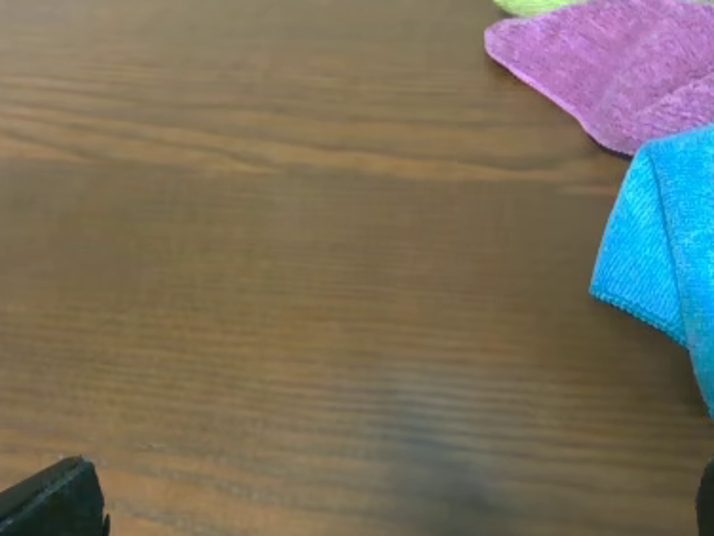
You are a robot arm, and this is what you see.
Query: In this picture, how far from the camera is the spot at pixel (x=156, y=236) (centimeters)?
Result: Approx. 29.7 cm
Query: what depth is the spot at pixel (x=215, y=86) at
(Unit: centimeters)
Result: Approx. 37.6 cm
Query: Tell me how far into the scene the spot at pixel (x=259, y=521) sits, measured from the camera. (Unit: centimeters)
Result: Approx. 20.9 cm
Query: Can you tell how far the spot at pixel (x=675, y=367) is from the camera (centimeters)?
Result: Approx. 23.6 cm
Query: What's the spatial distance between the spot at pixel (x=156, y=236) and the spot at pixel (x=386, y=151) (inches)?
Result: Approx. 4.9 in
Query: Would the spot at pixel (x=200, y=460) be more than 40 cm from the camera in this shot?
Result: Nope
